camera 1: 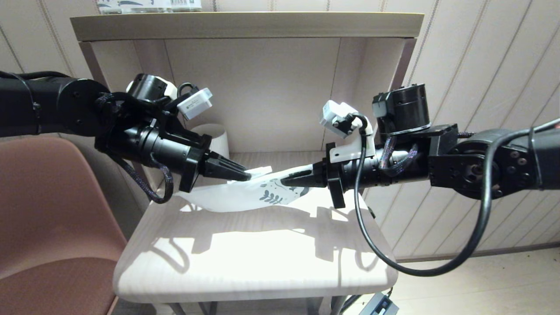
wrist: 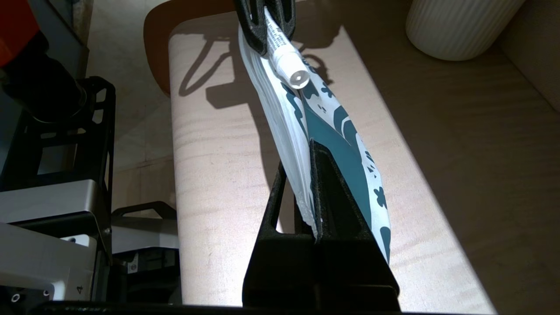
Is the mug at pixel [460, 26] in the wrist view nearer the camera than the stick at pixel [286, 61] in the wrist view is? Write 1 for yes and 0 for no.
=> 0
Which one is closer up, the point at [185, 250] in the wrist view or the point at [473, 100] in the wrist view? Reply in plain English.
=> Between the point at [185, 250] in the wrist view and the point at [473, 100] in the wrist view, the one more in the foreground is the point at [185, 250] in the wrist view.
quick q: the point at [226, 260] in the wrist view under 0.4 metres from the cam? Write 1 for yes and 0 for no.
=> 1
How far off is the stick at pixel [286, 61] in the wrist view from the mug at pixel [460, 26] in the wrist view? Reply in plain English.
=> The real-world distance between the mug at pixel [460, 26] in the wrist view and the stick at pixel [286, 61] in the wrist view is approximately 0.234 metres.
